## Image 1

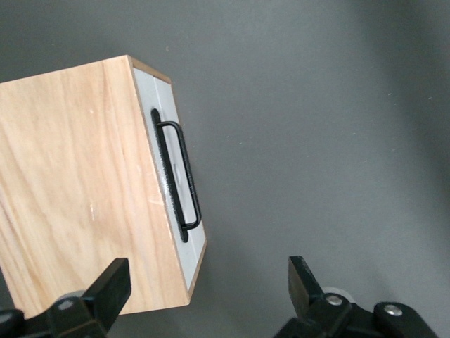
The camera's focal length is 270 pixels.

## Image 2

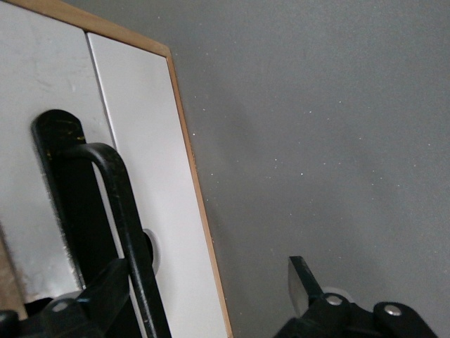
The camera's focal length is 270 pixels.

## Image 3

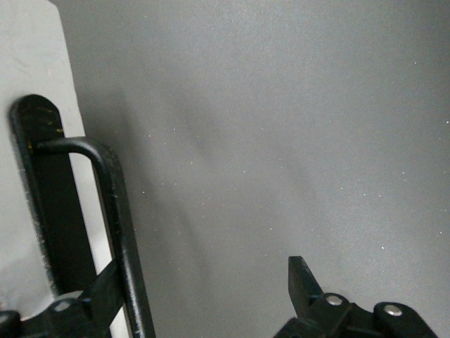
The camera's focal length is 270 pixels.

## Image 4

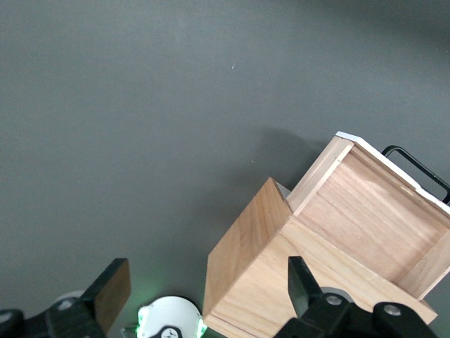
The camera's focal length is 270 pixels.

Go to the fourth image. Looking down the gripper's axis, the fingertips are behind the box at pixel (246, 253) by 32.3cm.
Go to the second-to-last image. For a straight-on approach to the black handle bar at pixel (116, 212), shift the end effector 4.0cm left and 4.7cm up.
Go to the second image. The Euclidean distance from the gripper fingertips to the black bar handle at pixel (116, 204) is 7.0cm.
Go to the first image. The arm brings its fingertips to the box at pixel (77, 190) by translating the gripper 19.1cm left, 2.0cm up and 20.3cm forward.
